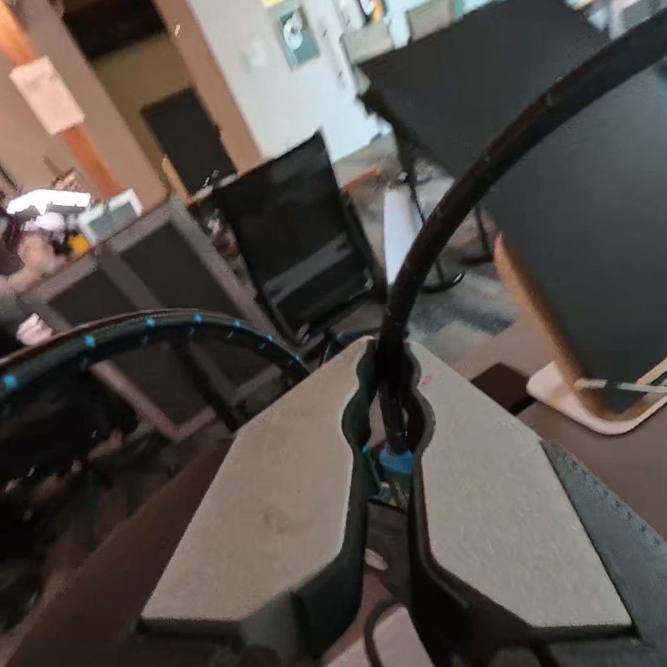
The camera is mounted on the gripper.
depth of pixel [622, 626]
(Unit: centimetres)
5.6 cm.
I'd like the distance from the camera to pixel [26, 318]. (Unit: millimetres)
It's 2008 mm away.
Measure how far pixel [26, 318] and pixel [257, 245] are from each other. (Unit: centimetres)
The distance is about 91.3 cm.
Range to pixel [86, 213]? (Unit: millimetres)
Close to 1792 mm.
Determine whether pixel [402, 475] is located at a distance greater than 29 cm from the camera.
yes
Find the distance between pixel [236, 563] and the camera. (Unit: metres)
Its depth is about 0.070 m.
